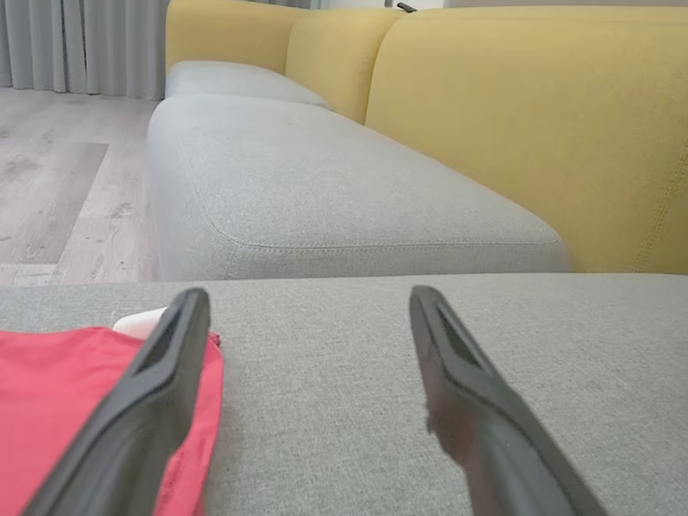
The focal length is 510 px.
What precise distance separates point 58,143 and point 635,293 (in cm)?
216.9

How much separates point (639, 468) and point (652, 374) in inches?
4.26

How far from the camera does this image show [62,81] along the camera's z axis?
3097 millimetres

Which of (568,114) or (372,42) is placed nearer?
(568,114)

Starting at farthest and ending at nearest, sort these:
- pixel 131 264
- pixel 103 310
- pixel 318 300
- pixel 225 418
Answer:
pixel 131 264
pixel 318 300
pixel 103 310
pixel 225 418

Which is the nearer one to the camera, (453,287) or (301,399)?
(301,399)

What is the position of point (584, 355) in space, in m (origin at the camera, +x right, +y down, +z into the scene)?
(0.165, 0.068, 0.357)

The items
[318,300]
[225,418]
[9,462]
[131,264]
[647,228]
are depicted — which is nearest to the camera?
[9,462]

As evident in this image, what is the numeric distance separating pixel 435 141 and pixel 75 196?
1.091 metres

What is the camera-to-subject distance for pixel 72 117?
8.065 ft

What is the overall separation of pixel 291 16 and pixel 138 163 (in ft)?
4.028

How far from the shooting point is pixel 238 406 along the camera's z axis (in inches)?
10.03

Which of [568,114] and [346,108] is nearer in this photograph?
[568,114]

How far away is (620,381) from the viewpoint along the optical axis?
333mm

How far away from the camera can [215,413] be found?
0.216 metres

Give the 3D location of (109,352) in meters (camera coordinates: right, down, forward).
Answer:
(-0.125, 0.051, 0.259)

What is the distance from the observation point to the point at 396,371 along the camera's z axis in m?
0.304

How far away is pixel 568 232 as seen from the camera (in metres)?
0.841

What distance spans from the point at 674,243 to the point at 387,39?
1.087m

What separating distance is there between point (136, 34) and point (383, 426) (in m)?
3.527

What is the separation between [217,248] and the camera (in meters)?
0.592

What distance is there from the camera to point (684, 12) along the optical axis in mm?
747

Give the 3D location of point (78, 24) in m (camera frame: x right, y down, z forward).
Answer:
(-1.652, -1.463, 3.003)
